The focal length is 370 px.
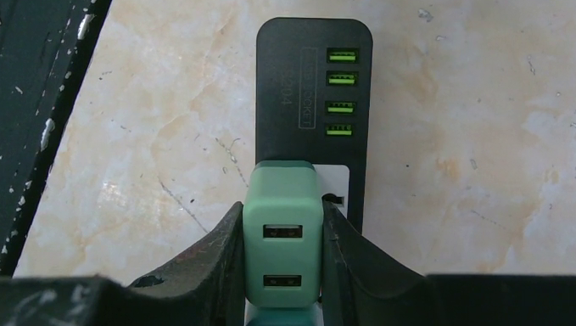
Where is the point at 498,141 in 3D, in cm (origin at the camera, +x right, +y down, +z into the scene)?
(11.6, -1.2, 19.7)

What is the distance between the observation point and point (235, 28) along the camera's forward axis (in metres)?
0.202

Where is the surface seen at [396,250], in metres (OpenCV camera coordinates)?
(0.061, 0.049, 0.203)

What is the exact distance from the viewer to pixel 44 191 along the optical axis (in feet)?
0.694

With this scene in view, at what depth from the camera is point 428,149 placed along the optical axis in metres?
0.199

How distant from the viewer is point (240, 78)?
0.203m

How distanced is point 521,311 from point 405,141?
176 millimetres

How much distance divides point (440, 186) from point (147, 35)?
183 millimetres

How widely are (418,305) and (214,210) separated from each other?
0.583 ft

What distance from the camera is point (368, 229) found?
0.203m

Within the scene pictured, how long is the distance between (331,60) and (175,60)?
97 millimetres

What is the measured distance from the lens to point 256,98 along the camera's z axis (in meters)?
0.155

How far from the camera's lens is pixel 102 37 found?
20.5cm

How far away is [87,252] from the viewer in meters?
0.212

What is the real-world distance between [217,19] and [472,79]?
143 millimetres

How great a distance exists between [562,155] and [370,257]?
0.565 feet

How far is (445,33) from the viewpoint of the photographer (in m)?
0.196

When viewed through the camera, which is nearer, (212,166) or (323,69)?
(323,69)

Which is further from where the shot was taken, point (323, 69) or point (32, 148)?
point (32, 148)

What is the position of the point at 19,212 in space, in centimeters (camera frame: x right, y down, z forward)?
(-15.3, 2.8, 21.1)
